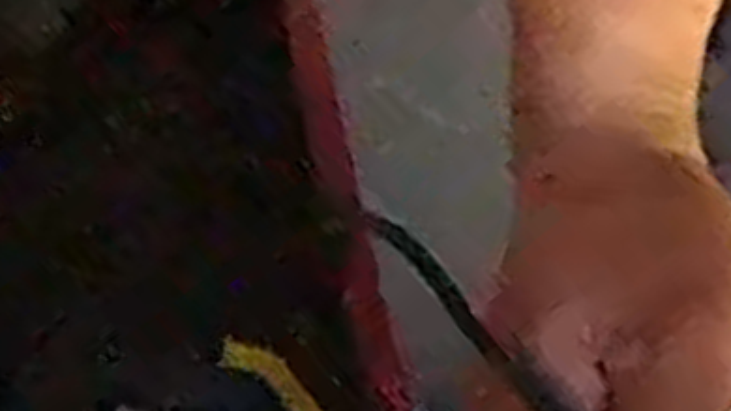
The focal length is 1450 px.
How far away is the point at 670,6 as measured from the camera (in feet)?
1.210

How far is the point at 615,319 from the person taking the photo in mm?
336

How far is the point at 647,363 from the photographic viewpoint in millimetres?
333

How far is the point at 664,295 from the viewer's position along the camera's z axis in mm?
337

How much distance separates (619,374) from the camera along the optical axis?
333 mm

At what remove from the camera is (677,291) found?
0.337 metres

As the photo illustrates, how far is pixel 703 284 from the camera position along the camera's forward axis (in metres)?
0.338
